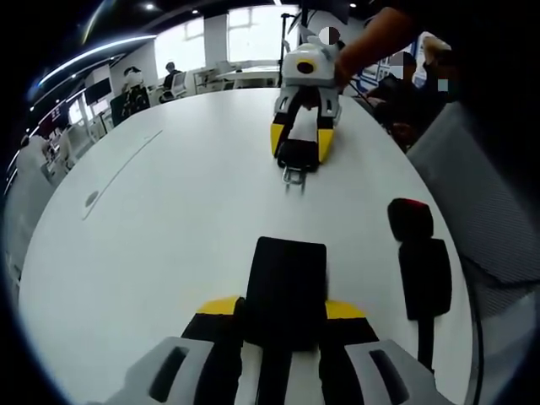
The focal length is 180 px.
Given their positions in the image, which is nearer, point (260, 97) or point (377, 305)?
point (377, 305)

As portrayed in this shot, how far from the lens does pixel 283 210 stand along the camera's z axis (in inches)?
7.20

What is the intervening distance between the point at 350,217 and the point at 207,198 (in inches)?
6.28

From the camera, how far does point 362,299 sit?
0.406ft

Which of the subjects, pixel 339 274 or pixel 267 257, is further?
pixel 339 274

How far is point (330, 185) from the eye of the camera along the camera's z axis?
21.0cm

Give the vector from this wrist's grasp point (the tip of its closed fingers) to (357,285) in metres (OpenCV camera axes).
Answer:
(0.062, 0.000, 0.017)

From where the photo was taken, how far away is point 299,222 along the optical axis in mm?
174

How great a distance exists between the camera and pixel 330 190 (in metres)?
0.20

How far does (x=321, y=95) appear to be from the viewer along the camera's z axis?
21.9 centimetres

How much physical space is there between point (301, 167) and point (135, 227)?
0.22 metres

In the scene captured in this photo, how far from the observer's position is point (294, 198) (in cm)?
19.4

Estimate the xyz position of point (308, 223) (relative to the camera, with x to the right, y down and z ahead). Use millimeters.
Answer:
(29, 7, 173)

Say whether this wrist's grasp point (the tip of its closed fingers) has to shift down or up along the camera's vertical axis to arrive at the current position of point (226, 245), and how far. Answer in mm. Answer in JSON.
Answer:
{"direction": "up", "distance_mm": 31}

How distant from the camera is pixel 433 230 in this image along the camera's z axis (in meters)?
0.14

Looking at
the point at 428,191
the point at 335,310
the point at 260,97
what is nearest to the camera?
the point at 335,310

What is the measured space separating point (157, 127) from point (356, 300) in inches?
22.52

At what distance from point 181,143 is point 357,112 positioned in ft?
1.55

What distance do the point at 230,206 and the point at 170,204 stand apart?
0.08m

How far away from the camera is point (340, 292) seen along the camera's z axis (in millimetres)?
129

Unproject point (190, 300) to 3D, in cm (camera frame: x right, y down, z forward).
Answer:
(-7.2, 6.9, 12.1)

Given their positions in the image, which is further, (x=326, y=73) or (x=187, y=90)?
(x=187, y=90)

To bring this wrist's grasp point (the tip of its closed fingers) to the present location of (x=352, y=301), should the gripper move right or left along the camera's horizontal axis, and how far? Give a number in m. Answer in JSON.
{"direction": "right", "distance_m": 0.055}

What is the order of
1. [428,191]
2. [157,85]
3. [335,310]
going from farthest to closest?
[157,85] → [428,191] → [335,310]

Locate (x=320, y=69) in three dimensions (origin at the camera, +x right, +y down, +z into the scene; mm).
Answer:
(57, -203, 183)

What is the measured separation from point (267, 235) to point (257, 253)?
0.159ft

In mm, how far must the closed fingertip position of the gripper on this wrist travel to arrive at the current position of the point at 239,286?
39
